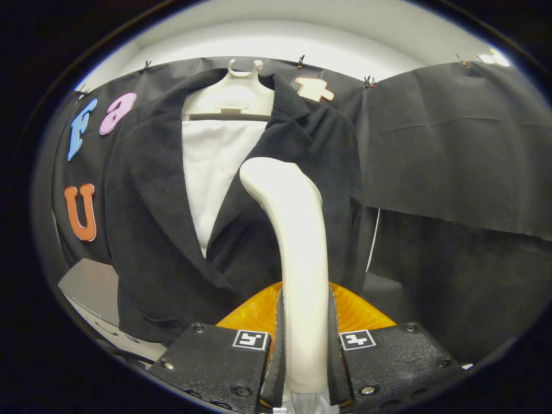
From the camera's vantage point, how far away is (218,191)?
0.686 ft

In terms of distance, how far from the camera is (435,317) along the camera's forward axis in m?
0.367

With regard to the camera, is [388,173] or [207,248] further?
[388,173]

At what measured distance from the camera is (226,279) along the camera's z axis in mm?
199

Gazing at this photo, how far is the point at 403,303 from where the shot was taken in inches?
22.15

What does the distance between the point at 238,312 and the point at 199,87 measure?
0.318 metres

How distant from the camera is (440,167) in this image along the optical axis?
14.96 inches

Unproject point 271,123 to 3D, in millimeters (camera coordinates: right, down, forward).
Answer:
(-10, -119, 210)

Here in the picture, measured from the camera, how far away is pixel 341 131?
24.0cm

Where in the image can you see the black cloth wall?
(464, 149)

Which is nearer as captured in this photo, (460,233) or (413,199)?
(460,233)

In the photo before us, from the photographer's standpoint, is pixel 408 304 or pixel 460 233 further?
pixel 408 304

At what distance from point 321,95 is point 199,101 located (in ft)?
2.225

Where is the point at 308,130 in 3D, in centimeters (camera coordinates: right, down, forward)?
(3.8, -11.4, 21.7)

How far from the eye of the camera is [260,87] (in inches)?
8.98

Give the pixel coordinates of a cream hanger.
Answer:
(229, 95)

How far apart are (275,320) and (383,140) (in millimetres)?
801

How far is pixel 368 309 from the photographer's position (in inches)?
3.25

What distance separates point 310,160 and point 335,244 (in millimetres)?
129
